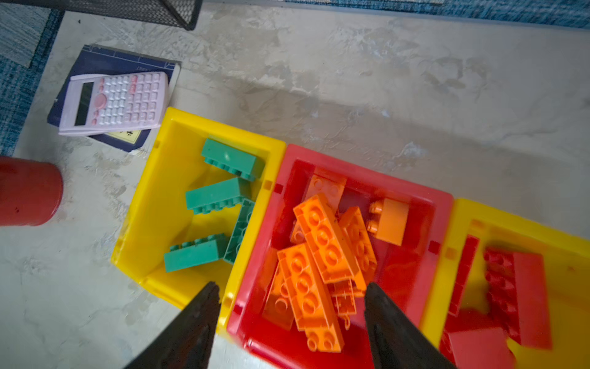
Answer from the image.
Input: hey, quick one: if someone slid the calculator over to the orange lego seen at (328,245), would it be getting closer to the camera or farther from it?
Output: closer
Input: To get to the green brick seen at (242,164) in this view, which way must the calculator slide, left or right?
Output: right
Input: The yellow bin seen at (160,224) right of jaws? Return a boolean.
Output: False
Input: What lateral direction in this image must the orange lego seen at (328,245) travel to become aligned with the gripper?
Output: left
